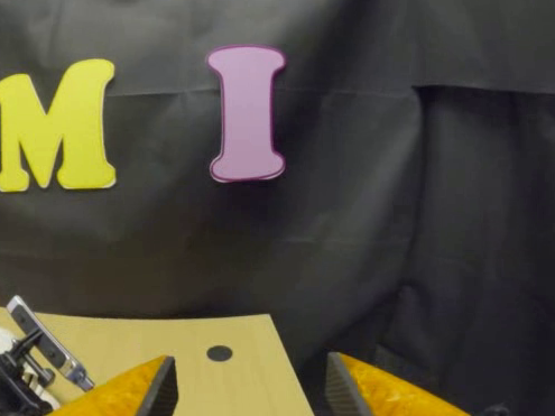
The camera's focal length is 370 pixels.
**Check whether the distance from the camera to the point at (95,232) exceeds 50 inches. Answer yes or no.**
no

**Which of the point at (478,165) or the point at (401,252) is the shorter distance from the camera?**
point at (478,165)

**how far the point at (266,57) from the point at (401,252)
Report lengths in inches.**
26.4

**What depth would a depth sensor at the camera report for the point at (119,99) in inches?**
26.0

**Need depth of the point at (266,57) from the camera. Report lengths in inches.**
27.5

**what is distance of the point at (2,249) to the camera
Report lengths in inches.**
26.9

